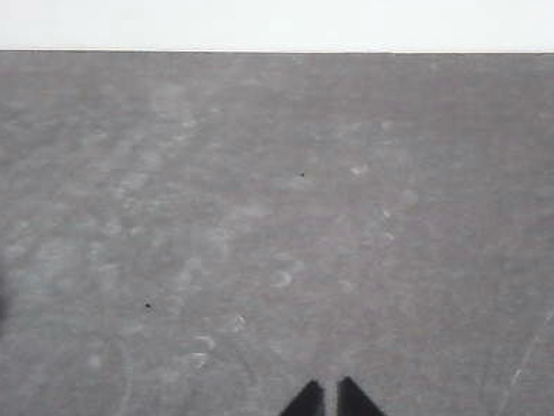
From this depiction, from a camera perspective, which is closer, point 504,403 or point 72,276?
point 504,403

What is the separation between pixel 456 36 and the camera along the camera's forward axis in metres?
0.667

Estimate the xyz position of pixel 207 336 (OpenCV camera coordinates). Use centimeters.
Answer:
(-3.4, 6.3, 31.6)

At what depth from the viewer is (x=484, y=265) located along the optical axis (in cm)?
35.2

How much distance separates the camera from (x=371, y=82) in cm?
62.3

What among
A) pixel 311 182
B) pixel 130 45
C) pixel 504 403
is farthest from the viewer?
pixel 130 45

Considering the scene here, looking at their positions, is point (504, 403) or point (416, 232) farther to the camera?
point (416, 232)

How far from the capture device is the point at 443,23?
2.174ft

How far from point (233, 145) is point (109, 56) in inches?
11.47

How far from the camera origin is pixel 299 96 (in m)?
0.603

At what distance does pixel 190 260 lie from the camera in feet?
1.237

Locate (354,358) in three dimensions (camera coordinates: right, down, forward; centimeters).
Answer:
(3.6, 7.0, 29.7)

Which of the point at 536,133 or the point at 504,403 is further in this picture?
the point at 536,133

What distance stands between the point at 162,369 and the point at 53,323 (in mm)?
71

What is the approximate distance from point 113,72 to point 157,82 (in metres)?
0.064

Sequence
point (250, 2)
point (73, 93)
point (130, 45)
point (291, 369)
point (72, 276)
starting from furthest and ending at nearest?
point (130, 45) → point (250, 2) → point (73, 93) → point (72, 276) → point (291, 369)

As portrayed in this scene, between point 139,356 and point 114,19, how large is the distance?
0.516m

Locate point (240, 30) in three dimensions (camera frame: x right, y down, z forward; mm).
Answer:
(-38, -189, 709)

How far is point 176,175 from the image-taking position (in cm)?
47.8

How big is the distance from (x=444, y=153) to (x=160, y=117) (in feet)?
0.819

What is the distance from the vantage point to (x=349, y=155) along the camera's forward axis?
489mm

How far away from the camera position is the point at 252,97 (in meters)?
0.607

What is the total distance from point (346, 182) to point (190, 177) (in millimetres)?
113
